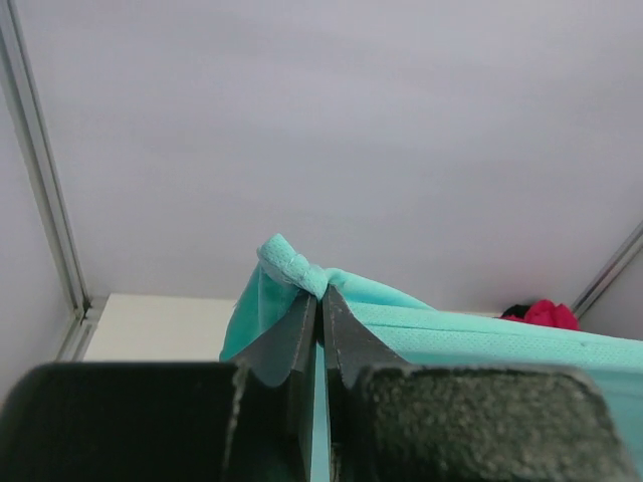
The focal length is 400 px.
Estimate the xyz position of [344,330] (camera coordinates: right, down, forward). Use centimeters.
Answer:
(0.7, 2.0, 9.4)

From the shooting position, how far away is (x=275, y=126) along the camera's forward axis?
61.1cm

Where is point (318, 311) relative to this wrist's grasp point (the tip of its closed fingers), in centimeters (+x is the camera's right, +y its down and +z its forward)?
(0.3, 0.2, -3.2)

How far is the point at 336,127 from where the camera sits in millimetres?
623

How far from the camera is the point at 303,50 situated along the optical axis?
542 mm

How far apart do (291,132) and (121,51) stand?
0.845ft

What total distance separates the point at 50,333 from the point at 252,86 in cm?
58.6

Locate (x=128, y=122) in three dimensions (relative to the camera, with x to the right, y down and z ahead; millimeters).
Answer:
(-282, -194, 583)

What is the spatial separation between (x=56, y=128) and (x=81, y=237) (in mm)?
223

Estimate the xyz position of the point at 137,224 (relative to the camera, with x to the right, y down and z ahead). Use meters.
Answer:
(-0.328, -0.047, 0.715)

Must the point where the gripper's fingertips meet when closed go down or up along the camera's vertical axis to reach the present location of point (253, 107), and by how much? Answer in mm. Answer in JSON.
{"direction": "up", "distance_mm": 234}

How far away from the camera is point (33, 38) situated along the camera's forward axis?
0.498m

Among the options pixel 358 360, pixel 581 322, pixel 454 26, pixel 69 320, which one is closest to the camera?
pixel 358 360

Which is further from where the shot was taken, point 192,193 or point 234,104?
point 192,193

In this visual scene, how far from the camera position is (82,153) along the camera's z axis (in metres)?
0.609

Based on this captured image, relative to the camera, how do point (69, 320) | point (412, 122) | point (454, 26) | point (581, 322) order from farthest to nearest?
point (581, 322)
point (69, 320)
point (412, 122)
point (454, 26)

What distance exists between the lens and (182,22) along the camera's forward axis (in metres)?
0.504

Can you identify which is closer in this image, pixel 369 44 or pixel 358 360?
pixel 358 360

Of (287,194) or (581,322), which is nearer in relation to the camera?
(287,194)

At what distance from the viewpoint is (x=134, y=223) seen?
713 millimetres

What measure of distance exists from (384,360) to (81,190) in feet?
2.355

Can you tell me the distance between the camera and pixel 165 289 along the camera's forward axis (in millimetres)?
839

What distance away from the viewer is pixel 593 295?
95.1 cm

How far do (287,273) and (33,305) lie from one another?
0.708 meters

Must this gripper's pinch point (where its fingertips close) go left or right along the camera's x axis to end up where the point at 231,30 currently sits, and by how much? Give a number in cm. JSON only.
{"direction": "left", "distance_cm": 11.0}

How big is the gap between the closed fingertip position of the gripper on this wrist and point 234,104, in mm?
508

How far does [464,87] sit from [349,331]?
0.618 m
